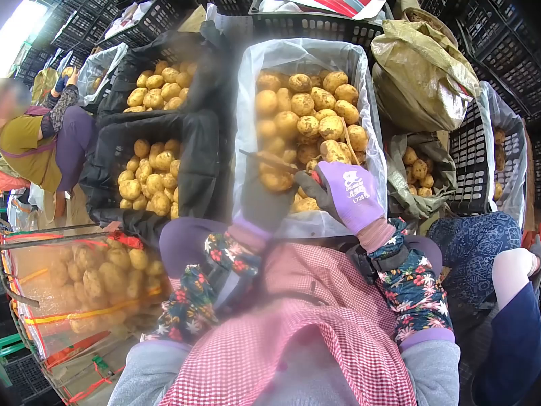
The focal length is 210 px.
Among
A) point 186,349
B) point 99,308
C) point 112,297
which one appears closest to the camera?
point 186,349

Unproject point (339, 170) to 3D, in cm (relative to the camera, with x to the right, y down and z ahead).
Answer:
(9.8, -4.7, 28.6)

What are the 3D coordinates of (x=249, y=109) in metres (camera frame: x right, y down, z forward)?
(-0.052, -0.233, 0.483)

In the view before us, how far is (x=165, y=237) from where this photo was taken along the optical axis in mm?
360

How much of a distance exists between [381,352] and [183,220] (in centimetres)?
38.6

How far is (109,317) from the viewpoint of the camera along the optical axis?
0.397 meters

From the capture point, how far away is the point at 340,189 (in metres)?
0.280

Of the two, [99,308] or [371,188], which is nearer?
[371,188]

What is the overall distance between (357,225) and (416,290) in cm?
13.6

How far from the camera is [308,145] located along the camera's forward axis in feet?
1.883

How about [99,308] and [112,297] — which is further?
[112,297]

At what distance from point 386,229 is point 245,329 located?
0.227 meters

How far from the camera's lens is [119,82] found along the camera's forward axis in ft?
1.917

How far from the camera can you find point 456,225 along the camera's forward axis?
438 millimetres

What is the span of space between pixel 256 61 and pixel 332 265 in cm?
52.6

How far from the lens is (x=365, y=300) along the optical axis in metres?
0.329

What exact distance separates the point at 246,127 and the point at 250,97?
9.0cm

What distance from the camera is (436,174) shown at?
0.554 metres

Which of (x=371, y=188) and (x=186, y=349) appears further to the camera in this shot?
(x=371, y=188)

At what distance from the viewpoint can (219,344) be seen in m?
0.167

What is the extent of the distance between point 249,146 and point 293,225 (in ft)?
0.681

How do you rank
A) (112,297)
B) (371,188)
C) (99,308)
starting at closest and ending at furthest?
(371,188) → (99,308) → (112,297)

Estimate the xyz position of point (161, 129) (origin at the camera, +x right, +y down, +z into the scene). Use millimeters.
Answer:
(-334, -230, 552)
